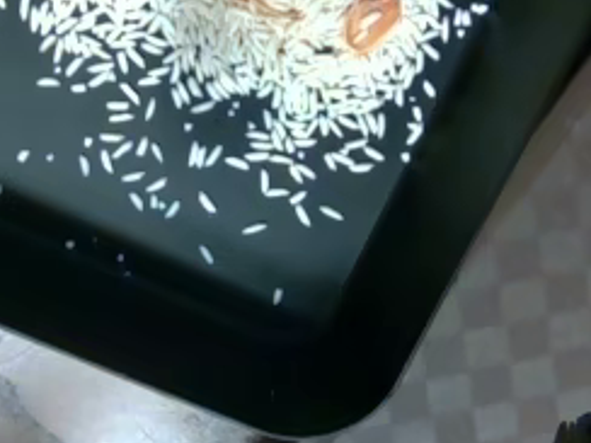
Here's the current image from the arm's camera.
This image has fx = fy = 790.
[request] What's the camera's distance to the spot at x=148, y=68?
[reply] The depth is 0.204 metres.
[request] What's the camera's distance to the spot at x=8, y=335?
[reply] The depth is 0.224 metres.
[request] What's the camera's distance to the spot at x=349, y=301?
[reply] The depth is 0.225 metres.
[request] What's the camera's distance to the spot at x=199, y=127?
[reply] The depth is 0.210 metres.
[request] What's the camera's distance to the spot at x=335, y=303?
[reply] The depth is 0.227 metres.
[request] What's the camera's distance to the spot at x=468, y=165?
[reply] The depth is 0.204 metres.
